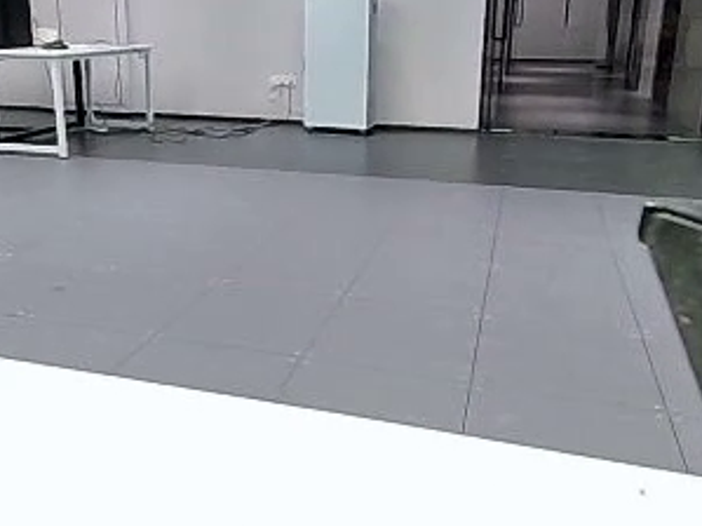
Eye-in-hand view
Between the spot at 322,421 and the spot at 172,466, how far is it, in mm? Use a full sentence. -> Going straight from the spot at 172,466 to the spot at 322,421 covers 104mm.
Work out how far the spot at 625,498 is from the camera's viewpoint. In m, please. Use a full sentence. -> The distance from the camera to the spot at 625,498 is 0.426m.
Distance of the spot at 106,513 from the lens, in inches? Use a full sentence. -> The range from the camera to the spot at 106,513 is 16.2in.
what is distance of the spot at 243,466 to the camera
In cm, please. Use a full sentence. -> The spot at 243,466 lies at roughly 45.0cm from the camera.
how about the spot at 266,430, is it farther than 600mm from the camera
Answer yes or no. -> no
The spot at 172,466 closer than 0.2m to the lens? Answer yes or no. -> no
